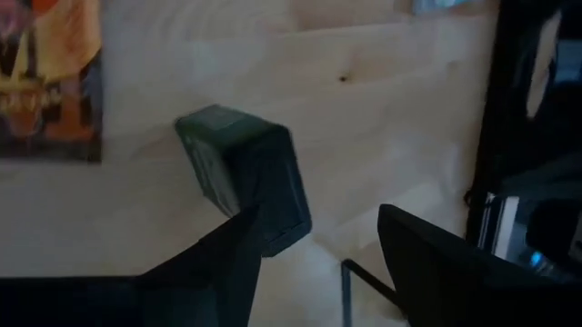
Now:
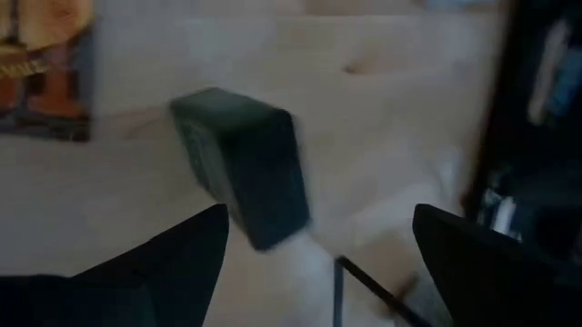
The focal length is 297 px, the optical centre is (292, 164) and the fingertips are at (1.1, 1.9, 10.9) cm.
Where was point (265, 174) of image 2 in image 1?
[267, 186]
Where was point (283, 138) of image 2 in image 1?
[281, 151]
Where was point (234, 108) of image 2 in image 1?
[233, 125]
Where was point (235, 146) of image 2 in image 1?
[237, 160]
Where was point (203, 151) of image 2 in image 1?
[208, 165]
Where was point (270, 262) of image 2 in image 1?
[279, 265]
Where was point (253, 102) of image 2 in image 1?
[250, 118]
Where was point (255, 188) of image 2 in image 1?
[258, 199]
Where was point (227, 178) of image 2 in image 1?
[232, 190]
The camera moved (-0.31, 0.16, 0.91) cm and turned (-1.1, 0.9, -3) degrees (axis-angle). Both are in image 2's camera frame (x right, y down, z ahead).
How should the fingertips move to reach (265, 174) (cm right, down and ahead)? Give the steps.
Same point in image 1: (267, 186)
Lens distortion: small
With the camera's turn undone = (267, 186) rotated by (1.1, -0.9, 3) degrees = (261, 179)
Disparity in y = 179 − 174 = 5 px, too small to triangulate
Depth ≈ 11.9 cm
Right of the camera = (x − centre x) × depth ÷ focal length = (265 − 292) × 11.9 ÷ 297 = -1.1 cm
Down from the camera = (y − centre y) × depth ÷ focal length = (174 − 164) × 11.9 ÷ 297 = 0.4 cm
Offset = (right, down, depth) − fingertips = (-1.1, 0.4, 11.9) − (1.1, 1.9, 10.9) = (-2.2, -1.5, 1.0) cm
Would the fingertips close on that exact spot? maybe
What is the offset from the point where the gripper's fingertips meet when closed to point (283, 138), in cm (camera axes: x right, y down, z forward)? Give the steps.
Same point in image 1: (281, 151)
Lens distortion: small
With the camera's turn undone = (281, 151) rotated by (1.1, -0.9, 3) degrees = (277, 145)
Disparity in y = 145 − 138 = 7 px, too small to triangulate
Depth ≈ 11.8 cm
Right of the camera = (x − centre x) × depth ÷ focal length = (283 − 292) × 11.8 ÷ 297 = -0.4 cm
Down from the camera = (y − centre y) × depth ÷ focal length = (138 − 164) × 11.8 ÷ 297 = -1.0 cm
Offset = (right, down, depth) − fingertips = (-0.4, -1.0, 11.8) − (1.1, 1.9, 10.9) = (-1.5, -2.9, 0.9) cm
Would the fingertips close on that exact spot? no
